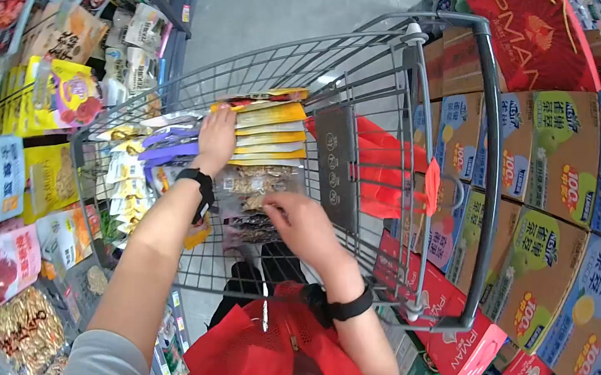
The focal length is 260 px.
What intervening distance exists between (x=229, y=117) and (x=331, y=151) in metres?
0.227

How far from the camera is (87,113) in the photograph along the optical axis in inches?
19.00

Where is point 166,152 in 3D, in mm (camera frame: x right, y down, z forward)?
(-317, -92, 545)

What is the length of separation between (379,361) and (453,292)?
605 millimetres

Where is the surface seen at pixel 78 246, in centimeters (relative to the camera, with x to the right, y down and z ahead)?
(-61.0, 13.9, 49.0)

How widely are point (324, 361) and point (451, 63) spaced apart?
3.517 feet

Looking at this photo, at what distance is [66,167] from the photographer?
1.538 feet

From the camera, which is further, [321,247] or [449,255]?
[449,255]

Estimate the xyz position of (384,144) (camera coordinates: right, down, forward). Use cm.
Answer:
(15.0, -7.9, 43.9)

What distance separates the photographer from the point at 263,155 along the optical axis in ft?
2.116

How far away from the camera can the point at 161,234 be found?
0.271 metres

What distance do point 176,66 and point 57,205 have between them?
2.635 ft

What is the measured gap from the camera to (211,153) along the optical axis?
448mm

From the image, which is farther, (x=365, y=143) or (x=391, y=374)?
(x=365, y=143)

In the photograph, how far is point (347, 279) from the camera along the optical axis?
298 mm

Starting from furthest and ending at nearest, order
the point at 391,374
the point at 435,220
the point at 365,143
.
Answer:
1. the point at 435,220
2. the point at 365,143
3. the point at 391,374

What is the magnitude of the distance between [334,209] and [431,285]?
1.953ft

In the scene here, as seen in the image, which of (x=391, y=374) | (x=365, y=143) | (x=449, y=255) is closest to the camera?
(x=391, y=374)

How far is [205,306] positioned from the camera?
128.2 centimetres

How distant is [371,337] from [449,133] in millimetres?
831

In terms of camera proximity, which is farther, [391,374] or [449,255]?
[449,255]

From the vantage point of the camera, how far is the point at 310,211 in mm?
324

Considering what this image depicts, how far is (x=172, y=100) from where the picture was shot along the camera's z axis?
3.246 ft
